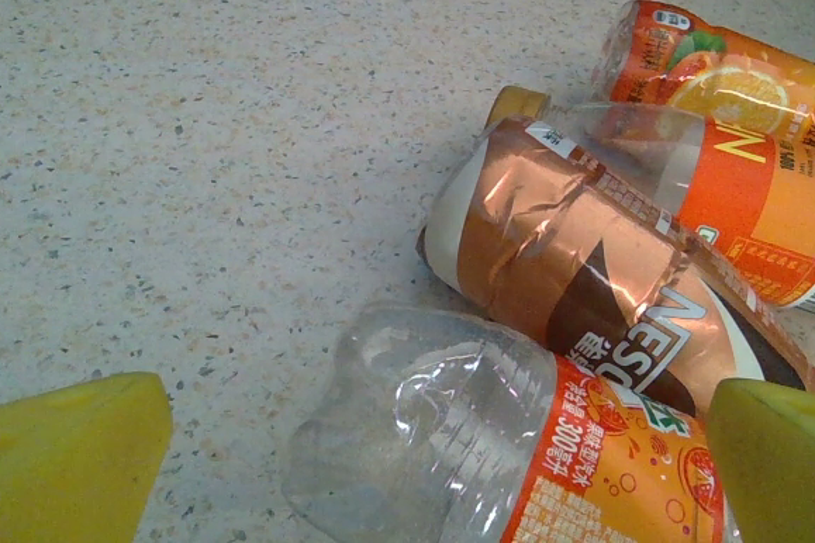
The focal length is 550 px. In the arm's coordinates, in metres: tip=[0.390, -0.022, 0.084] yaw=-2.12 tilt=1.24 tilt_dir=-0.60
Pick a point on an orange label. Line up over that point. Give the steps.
Orange label: pixel (598, 466)
Spot straight below the gripper: (421, 444)
Gap right in the image ≈ 0.035 m
Gap up in the image ≈ -0.002 m
Image right, in the arm's axes = (cos(yaw), sin(yaw)) = (cos(-2.12), sin(-2.12)) = (-0.522, -0.853)
Image up, in the arm's axes = (-sin(yaw), cos(yaw)) = (0.853, -0.522)
Move = gap right * image right + gap up * image up = 0.035 * (-0.522, -0.853) + (-0.002) * (0.853, -0.522) = (-0.020, -0.029) m
Goal = tip + move = (0.390, -0.022) + (-0.020, -0.029) = (0.370, -0.051) m
Length of the move = sqrt((-0.020)^2 + (-0.029)^2) = 0.035 m
Lined up before moving (within 0.02 m)? 0.035 >= 0.02, so no
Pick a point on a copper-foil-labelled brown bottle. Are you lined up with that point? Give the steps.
Copper-foil-labelled brown bottle: pixel (584, 276)
Spot straight below the gripper: (421, 444)
Gap right in the image ≈ 0.042 m
Gap up in the image ≈ 0.047 m
Image right, in the arm's axes = (cos(yaw), sin(yaw)) = (cos(-2.12), sin(-2.12)) = (-0.522, -0.853)
Image up, in the arm's axes = (-sin(yaw), cos(yaw)) = (0.853, -0.522)
Move = gap right * image right + gap up * image up = 0.042 * (-0.522, -0.853) + 0.047 * (0.853, -0.522) = (0.018, -0.060) m
Goal = tip + move = (0.390, -0.022) + (0.018, -0.060) = (0.408, -0.082) m
Length of the move = sqrt(0.018^2 + (-0.060)^2) = 0.063 m
Lined up (within 0.02 m)? 0.063 >= 0.02, so no
